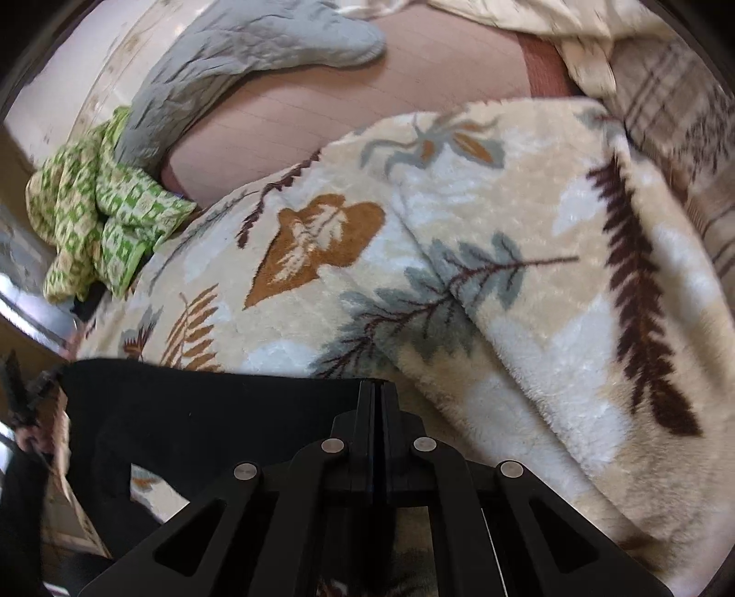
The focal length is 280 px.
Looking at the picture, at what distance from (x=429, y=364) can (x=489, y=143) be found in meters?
0.218

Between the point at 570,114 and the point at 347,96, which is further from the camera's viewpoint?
the point at 347,96

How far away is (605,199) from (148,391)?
440mm

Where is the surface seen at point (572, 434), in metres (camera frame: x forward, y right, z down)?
(0.091, 0.084, 0.050)

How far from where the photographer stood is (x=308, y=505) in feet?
0.176

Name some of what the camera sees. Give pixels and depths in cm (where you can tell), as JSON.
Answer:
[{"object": "plaid cloth", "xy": [680, 120]}, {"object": "pants", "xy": [198, 413], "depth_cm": 18.3}]

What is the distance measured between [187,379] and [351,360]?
0.155 meters

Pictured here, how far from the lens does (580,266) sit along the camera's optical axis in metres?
0.133

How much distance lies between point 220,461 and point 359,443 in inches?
5.58

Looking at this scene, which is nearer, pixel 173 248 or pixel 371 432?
pixel 371 432

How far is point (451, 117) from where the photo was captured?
252mm

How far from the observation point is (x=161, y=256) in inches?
15.33

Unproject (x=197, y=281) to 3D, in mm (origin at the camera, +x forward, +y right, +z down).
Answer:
(292, -213, -42)

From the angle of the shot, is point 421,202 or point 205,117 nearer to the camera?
point 421,202

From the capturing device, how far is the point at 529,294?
13.3cm

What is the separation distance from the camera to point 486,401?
0.125 m

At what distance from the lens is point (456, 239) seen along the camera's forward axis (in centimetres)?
16.5

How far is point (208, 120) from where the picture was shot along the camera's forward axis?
1.081 feet
